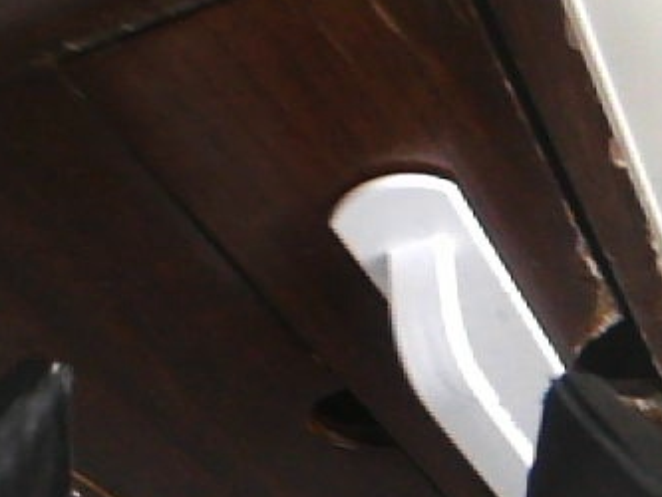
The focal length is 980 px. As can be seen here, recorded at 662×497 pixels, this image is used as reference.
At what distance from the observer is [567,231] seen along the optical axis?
0.224 m

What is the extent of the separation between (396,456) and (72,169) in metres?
0.148

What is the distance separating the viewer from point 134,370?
0.272 meters

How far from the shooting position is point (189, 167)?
208 millimetres

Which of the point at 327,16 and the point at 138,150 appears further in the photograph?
the point at 138,150

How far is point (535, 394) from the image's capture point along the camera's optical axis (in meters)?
0.262

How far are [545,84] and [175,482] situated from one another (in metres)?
0.195

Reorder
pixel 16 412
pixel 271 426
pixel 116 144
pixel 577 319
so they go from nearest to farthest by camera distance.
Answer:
pixel 16 412 < pixel 116 144 < pixel 577 319 < pixel 271 426

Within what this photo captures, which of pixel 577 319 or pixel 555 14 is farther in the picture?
pixel 577 319

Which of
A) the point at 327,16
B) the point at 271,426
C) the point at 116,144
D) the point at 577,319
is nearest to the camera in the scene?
the point at 327,16

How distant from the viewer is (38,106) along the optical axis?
0.194 m

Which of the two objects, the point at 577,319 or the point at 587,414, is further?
the point at 577,319

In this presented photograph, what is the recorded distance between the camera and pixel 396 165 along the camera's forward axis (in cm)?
20.7

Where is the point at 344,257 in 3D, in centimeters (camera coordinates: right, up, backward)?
(0.3, -0.2, -23.1)

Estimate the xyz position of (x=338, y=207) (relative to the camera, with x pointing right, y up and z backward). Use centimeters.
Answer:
(0.2, 0.9, -21.6)

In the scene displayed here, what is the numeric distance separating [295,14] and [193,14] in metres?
0.019

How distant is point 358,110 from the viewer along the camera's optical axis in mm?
195

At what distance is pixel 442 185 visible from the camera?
0.208m

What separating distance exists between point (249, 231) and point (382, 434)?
0.345 ft

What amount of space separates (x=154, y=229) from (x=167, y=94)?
0.043 meters

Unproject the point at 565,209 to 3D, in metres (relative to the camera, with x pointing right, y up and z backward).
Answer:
(0.052, 0.009, -0.218)

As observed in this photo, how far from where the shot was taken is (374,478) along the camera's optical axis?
319mm

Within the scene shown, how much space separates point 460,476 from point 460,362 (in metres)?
0.116
